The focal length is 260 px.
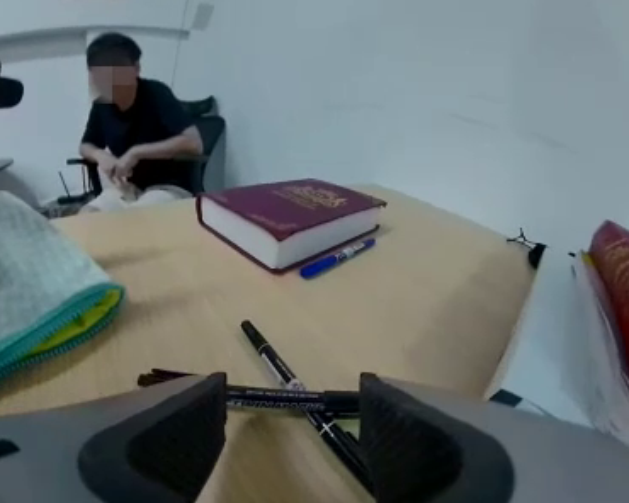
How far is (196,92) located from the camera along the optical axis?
4.706ft

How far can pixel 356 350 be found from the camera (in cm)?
17.7

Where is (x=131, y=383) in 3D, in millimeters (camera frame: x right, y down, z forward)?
(-106, 78, 120)

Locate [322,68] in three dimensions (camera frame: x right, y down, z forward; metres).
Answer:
(0.033, -0.605, 0.746)

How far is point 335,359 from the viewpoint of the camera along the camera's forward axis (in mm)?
168

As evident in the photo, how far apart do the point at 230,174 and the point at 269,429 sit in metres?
1.439

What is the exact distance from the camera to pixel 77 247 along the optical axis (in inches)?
6.84

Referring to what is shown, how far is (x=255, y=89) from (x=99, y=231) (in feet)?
3.419

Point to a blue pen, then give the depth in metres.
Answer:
(337, 259), 0.279 metres

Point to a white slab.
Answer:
[541, 337]

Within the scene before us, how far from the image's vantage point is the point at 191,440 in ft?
0.210

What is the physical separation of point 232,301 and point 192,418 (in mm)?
140

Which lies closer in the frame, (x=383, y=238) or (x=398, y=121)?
(x=383, y=238)

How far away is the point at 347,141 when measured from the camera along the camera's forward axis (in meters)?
0.761

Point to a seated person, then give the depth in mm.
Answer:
(133,143), 843 mm

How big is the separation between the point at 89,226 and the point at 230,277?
22.8cm

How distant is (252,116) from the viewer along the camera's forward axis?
1.096 m

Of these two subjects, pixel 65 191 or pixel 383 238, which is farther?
pixel 65 191

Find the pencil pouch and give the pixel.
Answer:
(7,269)

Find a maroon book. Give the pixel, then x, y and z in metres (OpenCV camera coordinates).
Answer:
[291, 213], at (-0.025, -0.042, 0.276)

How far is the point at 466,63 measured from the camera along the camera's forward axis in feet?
1.494

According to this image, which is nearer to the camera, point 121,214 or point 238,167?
point 121,214
